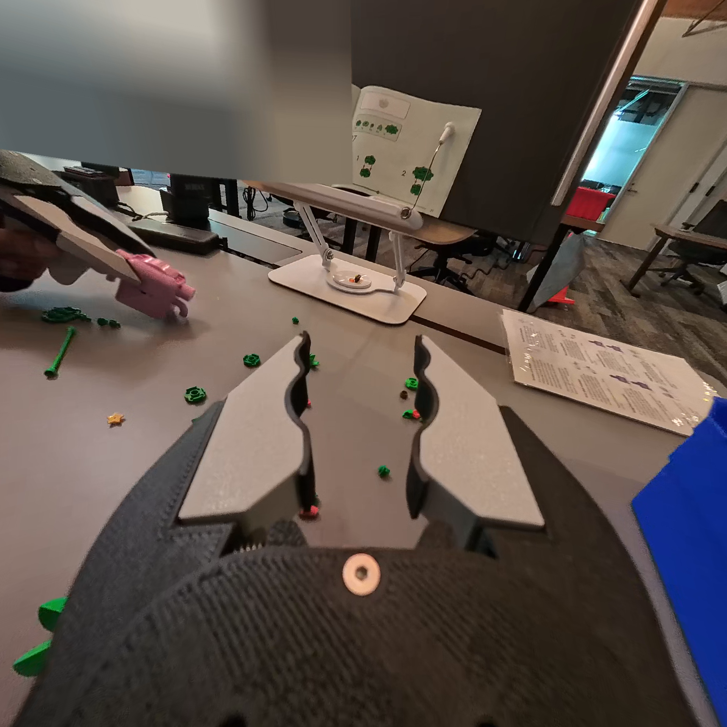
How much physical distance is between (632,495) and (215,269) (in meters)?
0.55

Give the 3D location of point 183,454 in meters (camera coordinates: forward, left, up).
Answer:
(0.075, 0.044, -0.022)

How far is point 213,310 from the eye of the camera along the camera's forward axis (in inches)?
14.37

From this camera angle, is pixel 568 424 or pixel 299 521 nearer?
pixel 299 521

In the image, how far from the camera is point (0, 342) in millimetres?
266

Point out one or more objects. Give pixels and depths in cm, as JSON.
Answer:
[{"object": "instruction sheet", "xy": [409, 145], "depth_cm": 31.5}]

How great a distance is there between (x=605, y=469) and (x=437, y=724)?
0.31m

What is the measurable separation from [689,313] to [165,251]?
14.887ft

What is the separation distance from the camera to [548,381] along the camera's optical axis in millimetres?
363

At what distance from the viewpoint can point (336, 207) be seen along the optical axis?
13.74 inches

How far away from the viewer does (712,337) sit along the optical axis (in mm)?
2669

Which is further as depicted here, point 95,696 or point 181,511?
point 181,511

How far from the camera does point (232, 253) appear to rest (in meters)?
0.53

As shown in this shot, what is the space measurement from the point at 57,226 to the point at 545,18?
456 millimetres

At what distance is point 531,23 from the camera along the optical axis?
269 mm

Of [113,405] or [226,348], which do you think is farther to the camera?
[226,348]

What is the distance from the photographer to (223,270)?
0.46 m

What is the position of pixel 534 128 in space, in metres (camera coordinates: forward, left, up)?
(0.279, -0.157, 0.215)
